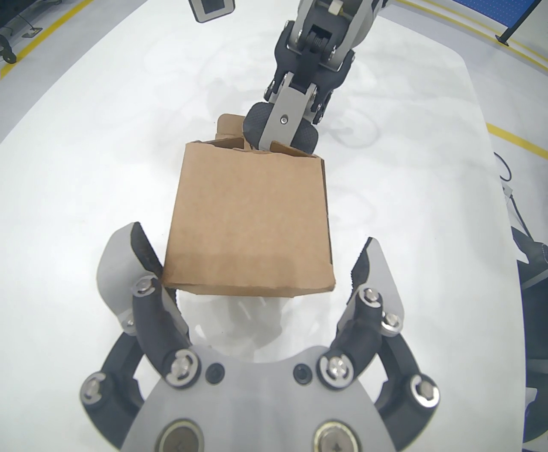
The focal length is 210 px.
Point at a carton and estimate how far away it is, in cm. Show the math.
Pixel: (248, 223)
Endpoints: (175, 203), (327, 209)
Size in pixels = √((327 - 175)² + (209 - 203)²) = 152 px
Physical size ≈ 7.7 cm
Distance from the camera = focal length · physical size / size in pixels = 210 · 7.7 / 152 = 10.6 cm
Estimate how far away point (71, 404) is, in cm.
12.4
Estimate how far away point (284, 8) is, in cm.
33.7
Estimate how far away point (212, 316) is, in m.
0.159
